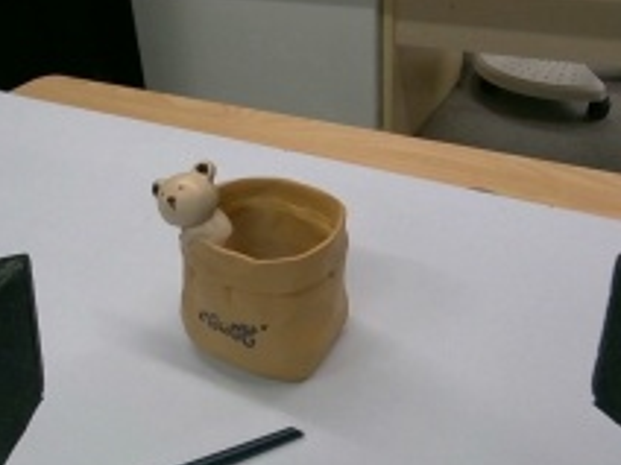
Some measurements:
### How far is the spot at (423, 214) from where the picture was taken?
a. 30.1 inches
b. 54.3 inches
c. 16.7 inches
c

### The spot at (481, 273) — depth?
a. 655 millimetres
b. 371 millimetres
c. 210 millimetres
b

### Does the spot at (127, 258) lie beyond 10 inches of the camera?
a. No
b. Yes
b

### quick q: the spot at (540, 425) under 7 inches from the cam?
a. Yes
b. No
b

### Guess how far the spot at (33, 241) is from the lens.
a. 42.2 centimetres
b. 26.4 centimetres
a

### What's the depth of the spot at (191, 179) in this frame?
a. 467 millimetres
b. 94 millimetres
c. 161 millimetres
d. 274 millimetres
d

